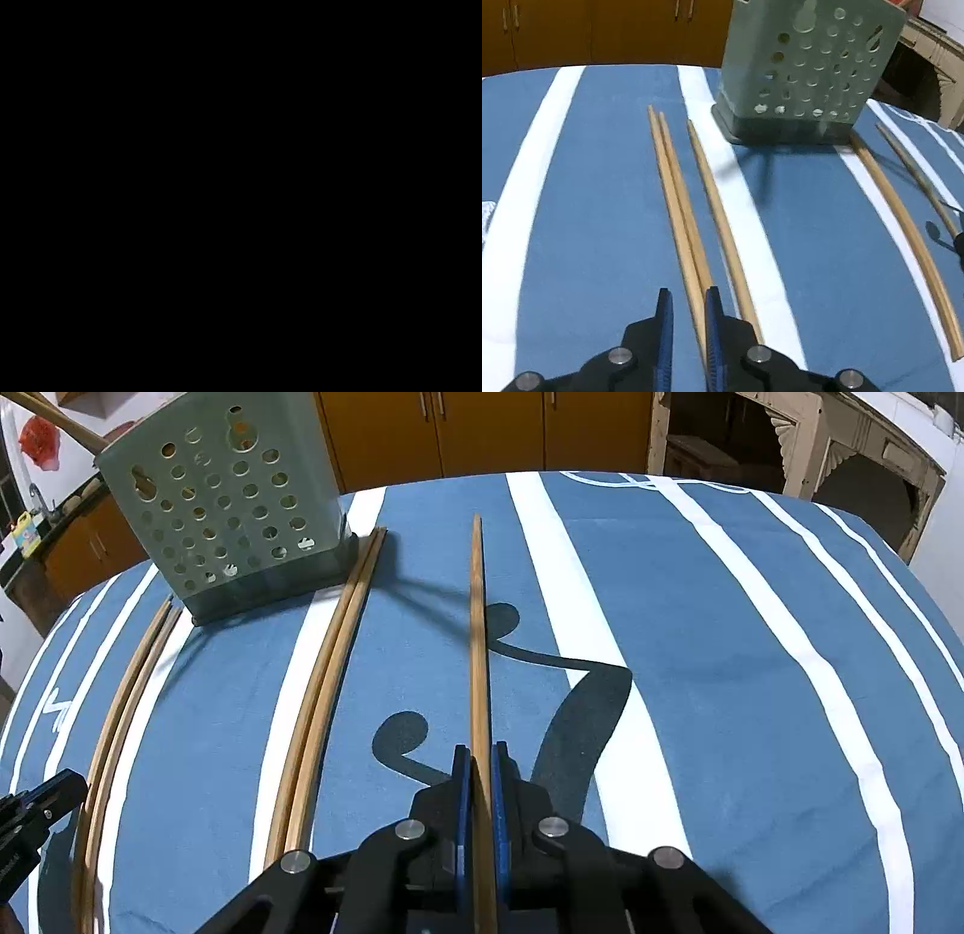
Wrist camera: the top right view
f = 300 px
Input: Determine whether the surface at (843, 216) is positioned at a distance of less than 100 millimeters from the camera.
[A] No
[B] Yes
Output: [A]
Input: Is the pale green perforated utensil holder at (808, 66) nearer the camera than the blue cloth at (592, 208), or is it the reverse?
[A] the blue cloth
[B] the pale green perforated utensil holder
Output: [A]
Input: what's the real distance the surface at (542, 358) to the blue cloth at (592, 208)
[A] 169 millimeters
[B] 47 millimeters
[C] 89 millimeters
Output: [C]
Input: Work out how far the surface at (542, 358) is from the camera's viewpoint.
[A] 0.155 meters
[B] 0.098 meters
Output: [B]
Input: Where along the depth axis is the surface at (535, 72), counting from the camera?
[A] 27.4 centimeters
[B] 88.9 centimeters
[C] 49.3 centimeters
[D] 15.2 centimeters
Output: [A]
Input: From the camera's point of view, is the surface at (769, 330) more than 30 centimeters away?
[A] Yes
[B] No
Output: [B]
